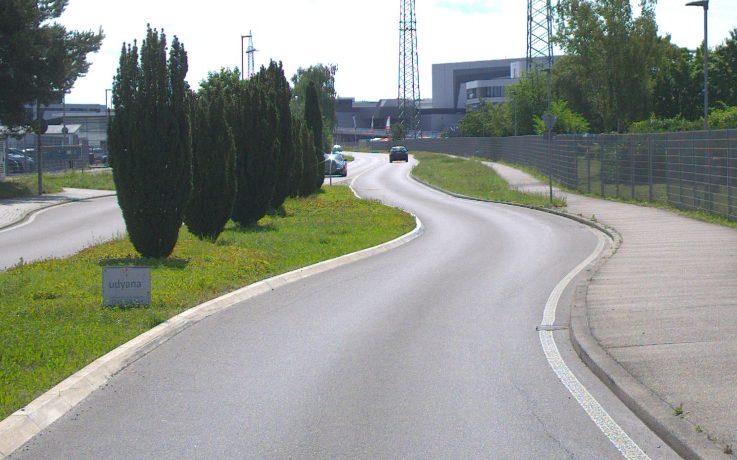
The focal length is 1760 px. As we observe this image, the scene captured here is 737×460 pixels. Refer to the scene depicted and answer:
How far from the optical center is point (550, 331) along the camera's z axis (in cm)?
1590

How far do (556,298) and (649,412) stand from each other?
9.14 meters

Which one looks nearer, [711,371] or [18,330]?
[711,371]

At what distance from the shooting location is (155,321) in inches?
648

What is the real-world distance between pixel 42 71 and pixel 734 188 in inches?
1271

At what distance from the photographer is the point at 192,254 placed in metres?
24.4

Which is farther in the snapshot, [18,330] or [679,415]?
[18,330]

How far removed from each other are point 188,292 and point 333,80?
48342 millimetres

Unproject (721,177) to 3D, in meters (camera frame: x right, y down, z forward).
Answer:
(8.22, -1.22, 40.78)

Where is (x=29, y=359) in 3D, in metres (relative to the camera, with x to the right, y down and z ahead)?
(-2.51, 0.96, 13.10)

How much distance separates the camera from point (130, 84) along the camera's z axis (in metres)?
25.1

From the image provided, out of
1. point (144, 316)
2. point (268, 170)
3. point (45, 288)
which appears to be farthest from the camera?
point (268, 170)

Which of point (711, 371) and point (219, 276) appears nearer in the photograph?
point (711, 371)

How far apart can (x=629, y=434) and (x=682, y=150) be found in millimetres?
38184

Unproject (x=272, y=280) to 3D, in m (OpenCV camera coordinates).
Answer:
(-1.18, 0.62, 21.57)

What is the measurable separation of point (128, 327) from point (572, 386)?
5212mm

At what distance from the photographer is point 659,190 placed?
50758 millimetres

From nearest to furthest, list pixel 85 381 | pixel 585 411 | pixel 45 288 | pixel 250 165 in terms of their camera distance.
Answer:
1. pixel 585 411
2. pixel 85 381
3. pixel 45 288
4. pixel 250 165

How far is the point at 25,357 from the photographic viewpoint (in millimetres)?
13552

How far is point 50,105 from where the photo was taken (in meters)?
62.2

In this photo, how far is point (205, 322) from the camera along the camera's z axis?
671 inches

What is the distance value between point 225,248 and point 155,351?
1232 cm

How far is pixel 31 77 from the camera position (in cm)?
6135
